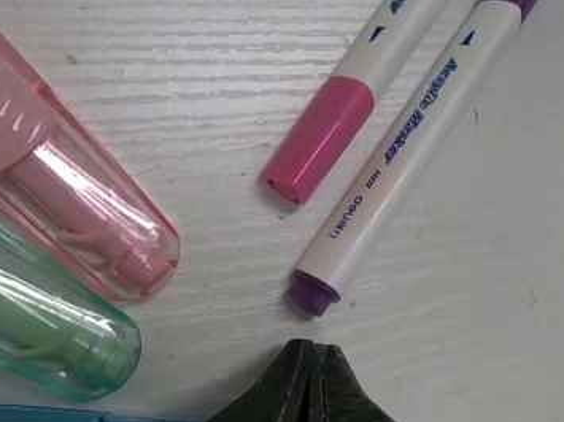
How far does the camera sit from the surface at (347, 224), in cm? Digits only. 14.7
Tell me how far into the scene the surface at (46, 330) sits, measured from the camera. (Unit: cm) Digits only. 12.6
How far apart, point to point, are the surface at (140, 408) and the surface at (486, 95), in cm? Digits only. 11.8
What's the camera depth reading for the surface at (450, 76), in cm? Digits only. 15.6
